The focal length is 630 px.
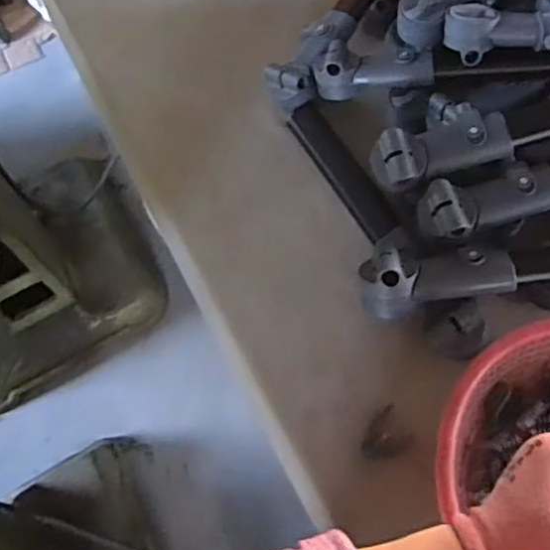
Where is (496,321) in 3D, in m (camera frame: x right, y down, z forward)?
(0.247, 0.048, 0.698)

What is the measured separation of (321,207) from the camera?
31.15 inches

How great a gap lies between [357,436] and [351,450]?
15 mm

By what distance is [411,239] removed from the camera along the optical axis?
0.735 metres

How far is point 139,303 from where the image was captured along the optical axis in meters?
1.575

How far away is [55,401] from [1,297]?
322mm

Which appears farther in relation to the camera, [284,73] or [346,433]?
[284,73]

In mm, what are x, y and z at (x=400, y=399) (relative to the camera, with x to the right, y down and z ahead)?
(136, 126, 697)

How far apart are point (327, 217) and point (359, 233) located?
4.9 cm

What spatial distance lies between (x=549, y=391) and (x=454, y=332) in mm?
116

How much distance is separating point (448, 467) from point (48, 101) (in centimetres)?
162.9

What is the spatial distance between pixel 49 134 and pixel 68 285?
526 mm

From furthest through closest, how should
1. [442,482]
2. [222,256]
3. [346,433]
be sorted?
1. [222,256]
2. [346,433]
3. [442,482]

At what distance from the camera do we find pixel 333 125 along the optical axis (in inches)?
33.24

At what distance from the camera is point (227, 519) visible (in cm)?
137.7

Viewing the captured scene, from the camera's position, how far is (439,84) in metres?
0.778

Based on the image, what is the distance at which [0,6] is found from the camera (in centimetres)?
205.0

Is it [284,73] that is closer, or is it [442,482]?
[442,482]

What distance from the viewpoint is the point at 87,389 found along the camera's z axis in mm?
1542

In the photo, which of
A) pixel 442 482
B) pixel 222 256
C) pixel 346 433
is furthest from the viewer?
pixel 222 256

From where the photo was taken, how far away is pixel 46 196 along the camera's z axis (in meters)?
1.734

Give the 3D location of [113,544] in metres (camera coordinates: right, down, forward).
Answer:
(-0.289, 0.478, 1.319)

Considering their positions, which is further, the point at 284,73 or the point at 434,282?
the point at 284,73
